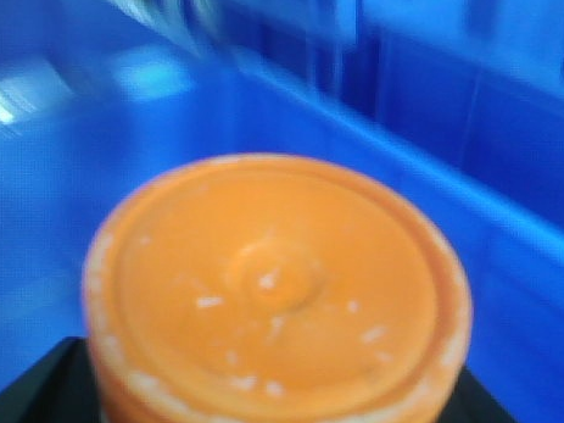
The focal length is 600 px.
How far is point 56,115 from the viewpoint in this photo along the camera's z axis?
0.414 m

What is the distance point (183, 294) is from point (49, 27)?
78.0 cm

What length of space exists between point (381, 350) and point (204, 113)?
420mm

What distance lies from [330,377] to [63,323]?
0.395 meters

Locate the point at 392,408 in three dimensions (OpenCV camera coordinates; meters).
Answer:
(0.013, 0.022, 0.071)

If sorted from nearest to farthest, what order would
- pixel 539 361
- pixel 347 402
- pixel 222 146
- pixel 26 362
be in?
pixel 347 402
pixel 539 361
pixel 26 362
pixel 222 146

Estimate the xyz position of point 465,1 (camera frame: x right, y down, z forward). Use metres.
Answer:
(0.183, -0.211, 0.621)

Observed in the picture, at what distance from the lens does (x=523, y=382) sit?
333 mm

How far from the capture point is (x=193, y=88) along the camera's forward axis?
463mm

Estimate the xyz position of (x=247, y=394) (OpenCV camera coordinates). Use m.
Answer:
(-0.004, 0.021, 0.069)

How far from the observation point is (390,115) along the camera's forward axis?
0.571 metres

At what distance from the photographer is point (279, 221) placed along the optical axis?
8.8cm

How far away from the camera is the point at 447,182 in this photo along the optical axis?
32.4 centimetres

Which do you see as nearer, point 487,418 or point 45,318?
point 487,418

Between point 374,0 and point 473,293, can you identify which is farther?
point 374,0

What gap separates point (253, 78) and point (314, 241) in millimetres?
389

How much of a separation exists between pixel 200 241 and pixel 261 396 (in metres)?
0.024

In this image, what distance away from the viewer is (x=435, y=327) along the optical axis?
0.257 feet

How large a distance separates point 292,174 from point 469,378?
0.136 feet

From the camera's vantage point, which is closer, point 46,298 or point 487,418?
point 487,418

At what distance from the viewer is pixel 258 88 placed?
45.9 cm

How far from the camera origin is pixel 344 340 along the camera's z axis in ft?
0.249

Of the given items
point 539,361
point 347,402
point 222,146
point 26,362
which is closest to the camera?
point 347,402
